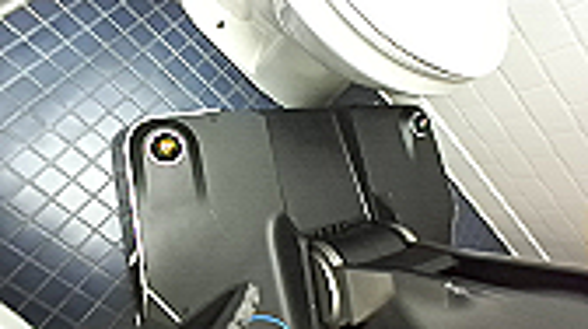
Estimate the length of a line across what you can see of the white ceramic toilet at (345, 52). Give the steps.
Real size ≈ 61.3 cm
Endpoints: (225, 52), (505, 52)
Size in pixels = 505 - 225 = 280 px
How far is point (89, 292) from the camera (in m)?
0.64
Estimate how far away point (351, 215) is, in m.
0.61
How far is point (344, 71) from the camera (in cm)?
54.0
